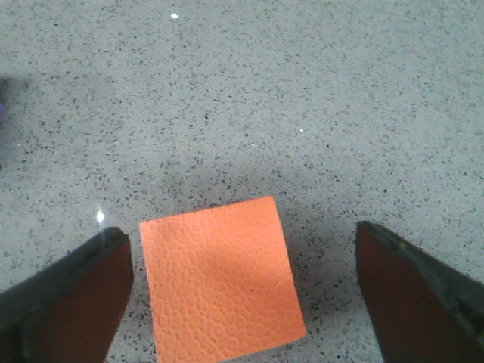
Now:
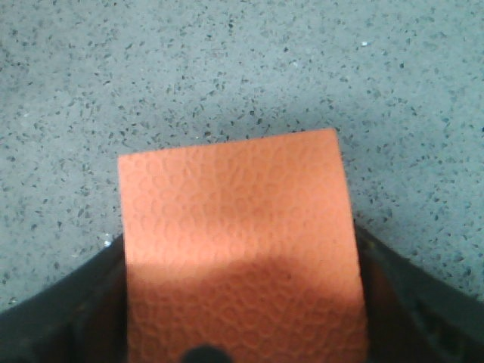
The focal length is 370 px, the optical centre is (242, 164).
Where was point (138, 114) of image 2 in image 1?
[138, 184]
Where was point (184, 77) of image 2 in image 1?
[173, 155]
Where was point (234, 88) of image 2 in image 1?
[210, 163]
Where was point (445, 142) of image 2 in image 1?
[359, 200]
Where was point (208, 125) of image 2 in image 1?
[191, 190]
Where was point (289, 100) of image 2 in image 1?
[249, 171]
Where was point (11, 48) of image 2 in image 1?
[40, 135]
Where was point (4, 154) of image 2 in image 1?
[35, 217]
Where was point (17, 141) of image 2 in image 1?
[45, 206]
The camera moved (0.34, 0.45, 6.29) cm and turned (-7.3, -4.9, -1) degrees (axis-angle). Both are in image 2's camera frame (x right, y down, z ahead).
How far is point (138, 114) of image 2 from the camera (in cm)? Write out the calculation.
In image 1: (138, 184)
Lens distortion: small
Without the rotation = (138, 184) rotated by (7.3, 4.9, 1) degrees = (171, 135)
Disparity in x = 171 − 138 = 33 px
Pixels from centre = 171 − 242 = -71 px
Depth = (focal length × move right − pixels from centre × move ahead) ÷ disparity = (370 × 0.34 − (-71) × 6.29) ÷ 33 = (125.8 − (-446.59)) ÷ 33 = 572.39 ÷ 33 = 17.3 cm
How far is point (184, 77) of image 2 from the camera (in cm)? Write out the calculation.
In image 1: (173, 155)
Lens distortion: small
Without the rotation = (173, 155) rotated by (7.3, 4.9, 1) degrees = (205, 107)
Disparity in y = 107 − 77 = 30 px
Pixels from centre = 107 − 164 = -57 px
Depth = (focal length × move down − pixels from centre × move ahead) ÷ disparity = (370 × 0.45 − (-57) × 6.29) ÷ 30 = (166.5 − (-358.53)) ÷ 30 = 525.03 ÷ 30 = 17.5 cm
